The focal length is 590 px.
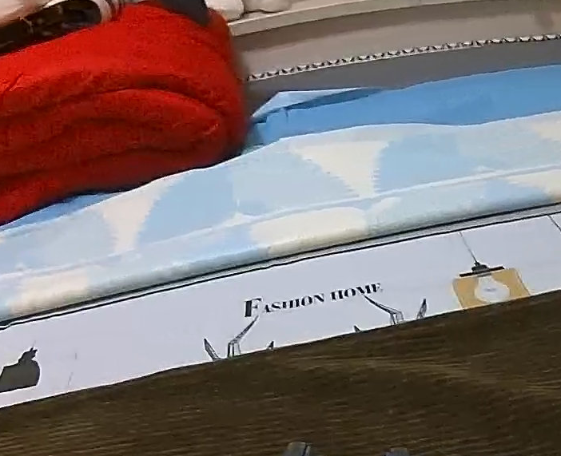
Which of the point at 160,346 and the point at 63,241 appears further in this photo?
the point at 63,241

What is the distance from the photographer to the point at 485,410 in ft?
1.121

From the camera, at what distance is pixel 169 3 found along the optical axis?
95.6 centimetres

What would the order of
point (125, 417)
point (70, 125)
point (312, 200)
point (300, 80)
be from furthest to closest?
point (300, 80) → point (70, 125) → point (312, 200) → point (125, 417)

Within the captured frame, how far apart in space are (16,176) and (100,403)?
0.537 meters

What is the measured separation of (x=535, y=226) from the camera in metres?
0.545

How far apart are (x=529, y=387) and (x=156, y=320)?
343 mm

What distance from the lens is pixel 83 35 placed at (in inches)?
33.26

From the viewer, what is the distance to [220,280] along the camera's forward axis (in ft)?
1.932

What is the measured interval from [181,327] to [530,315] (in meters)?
0.300

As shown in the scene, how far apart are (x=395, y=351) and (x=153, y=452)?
0.617ft

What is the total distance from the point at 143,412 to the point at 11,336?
0.840 ft

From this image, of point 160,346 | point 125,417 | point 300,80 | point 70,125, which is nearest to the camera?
point 125,417

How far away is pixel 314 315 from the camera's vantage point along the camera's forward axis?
0.499 metres

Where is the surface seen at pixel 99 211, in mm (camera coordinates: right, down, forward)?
(-250, -28, 802)

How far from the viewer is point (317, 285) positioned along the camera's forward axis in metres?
0.540

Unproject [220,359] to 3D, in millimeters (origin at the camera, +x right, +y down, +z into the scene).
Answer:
(-48, 101, 453)

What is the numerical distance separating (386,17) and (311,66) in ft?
0.643

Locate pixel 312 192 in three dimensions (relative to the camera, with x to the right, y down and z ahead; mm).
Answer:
(37, -42, 710)

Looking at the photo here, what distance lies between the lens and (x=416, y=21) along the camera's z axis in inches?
48.52

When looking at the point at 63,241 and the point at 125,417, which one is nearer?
the point at 125,417

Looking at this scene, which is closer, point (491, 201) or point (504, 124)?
point (491, 201)

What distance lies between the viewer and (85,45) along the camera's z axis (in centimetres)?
82.3
